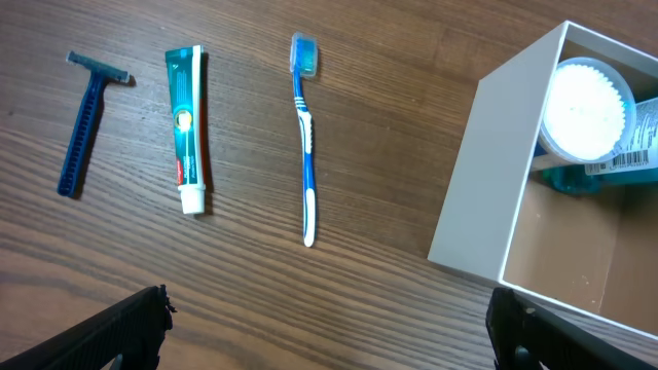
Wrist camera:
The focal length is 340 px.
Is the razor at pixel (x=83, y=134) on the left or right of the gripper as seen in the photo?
From what I can see, left.
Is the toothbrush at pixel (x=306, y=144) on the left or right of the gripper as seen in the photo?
From what I can see, left.
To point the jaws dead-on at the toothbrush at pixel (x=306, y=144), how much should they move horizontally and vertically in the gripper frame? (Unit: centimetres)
Move 1.8 cm to the left and 2.2 cm down.
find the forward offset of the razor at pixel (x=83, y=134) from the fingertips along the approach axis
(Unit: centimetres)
Roughly 19.4 cm ahead of the tips.
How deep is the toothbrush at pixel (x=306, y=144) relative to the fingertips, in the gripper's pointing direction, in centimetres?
20.3 cm in the pointing direction.
